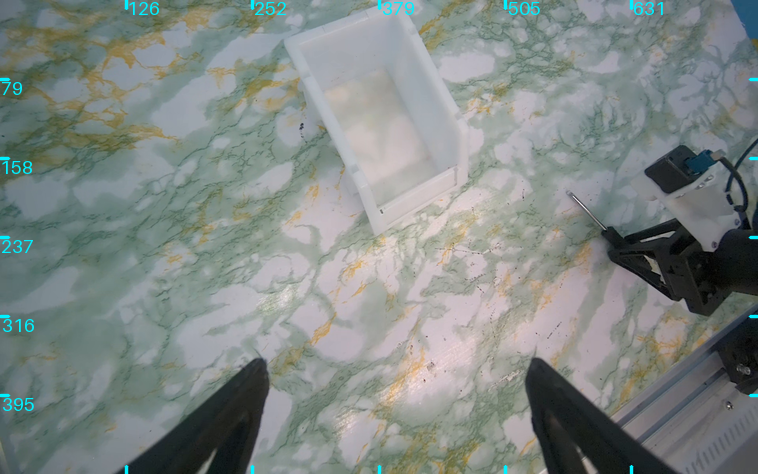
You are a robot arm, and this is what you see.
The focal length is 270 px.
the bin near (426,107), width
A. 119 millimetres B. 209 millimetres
A

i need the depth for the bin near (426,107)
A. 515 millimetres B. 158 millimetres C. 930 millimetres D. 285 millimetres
D

